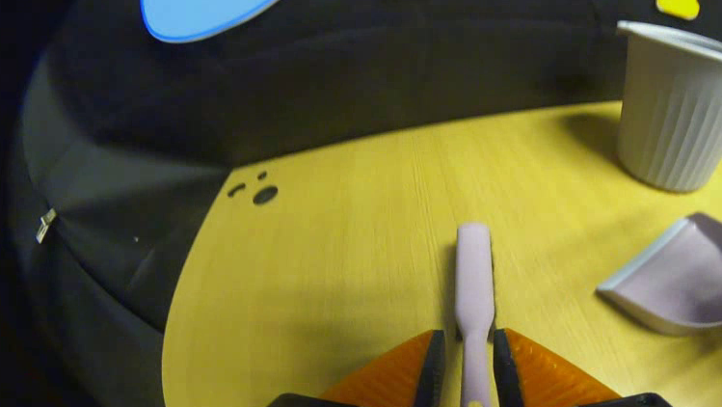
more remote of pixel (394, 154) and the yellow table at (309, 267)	pixel (394, 154)
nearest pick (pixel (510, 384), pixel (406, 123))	pixel (510, 384)
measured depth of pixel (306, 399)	0.079 m
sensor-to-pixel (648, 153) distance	0.260 m
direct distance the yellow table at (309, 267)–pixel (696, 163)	0.502 m
